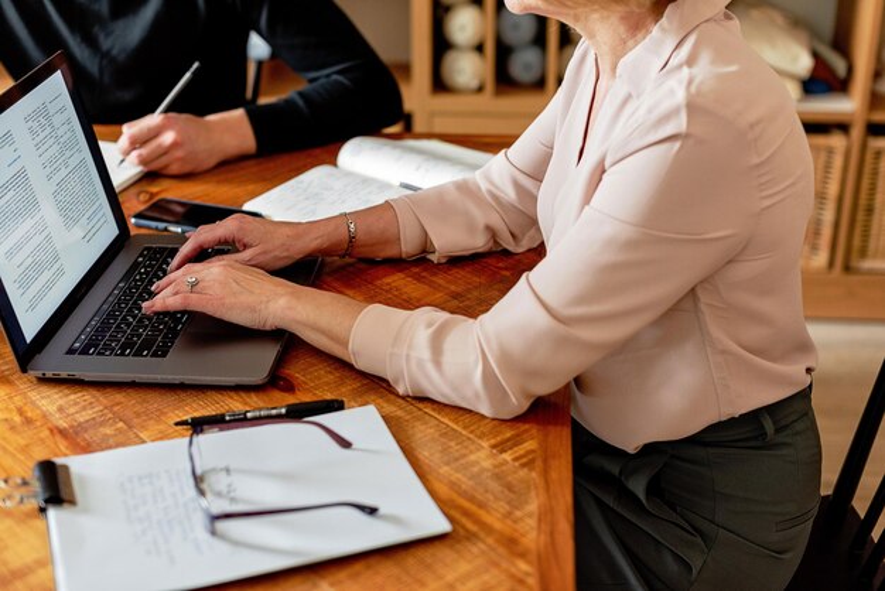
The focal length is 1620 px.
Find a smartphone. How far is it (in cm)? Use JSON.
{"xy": [183, 215], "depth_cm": 174.1}
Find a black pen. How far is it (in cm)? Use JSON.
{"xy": [266, 413], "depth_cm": 136.3}
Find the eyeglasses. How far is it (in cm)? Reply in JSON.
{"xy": [260, 512], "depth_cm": 124.8}
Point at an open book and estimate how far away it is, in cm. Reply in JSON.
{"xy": [368, 177], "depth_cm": 185.1}
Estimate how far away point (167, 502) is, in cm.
126.1
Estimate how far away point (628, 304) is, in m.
1.351
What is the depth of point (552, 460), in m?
1.329
